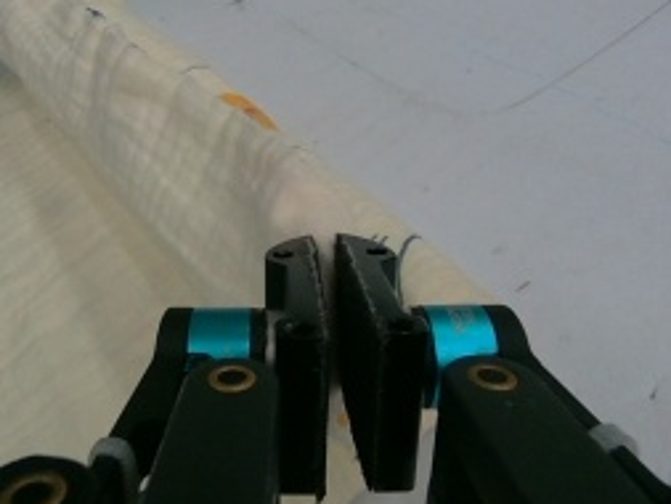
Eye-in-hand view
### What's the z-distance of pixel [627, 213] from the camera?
That's 185 mm.

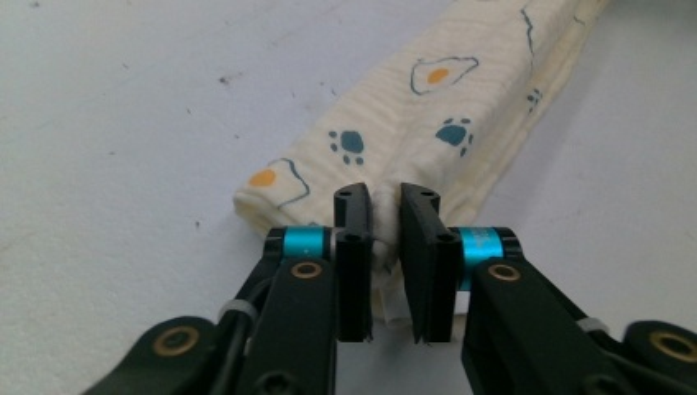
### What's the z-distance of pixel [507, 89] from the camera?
That's 156 mm.

